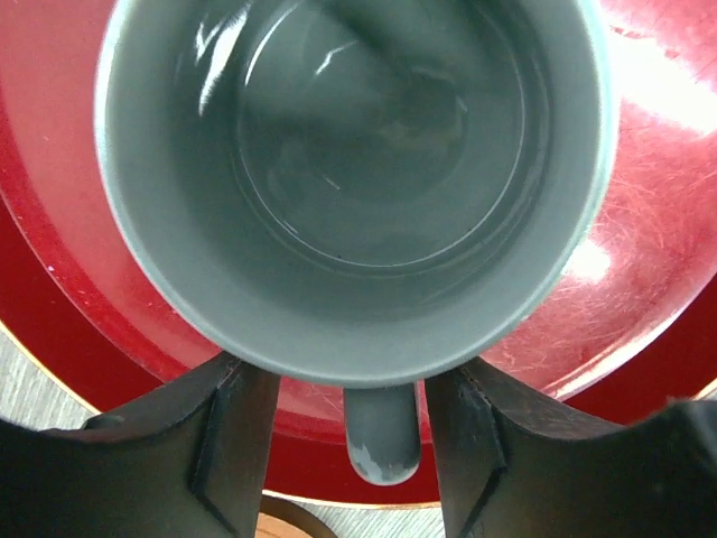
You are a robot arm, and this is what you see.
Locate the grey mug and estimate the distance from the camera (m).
x=354, y=191, 0.145 metres
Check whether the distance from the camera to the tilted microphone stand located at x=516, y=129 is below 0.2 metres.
Not found.
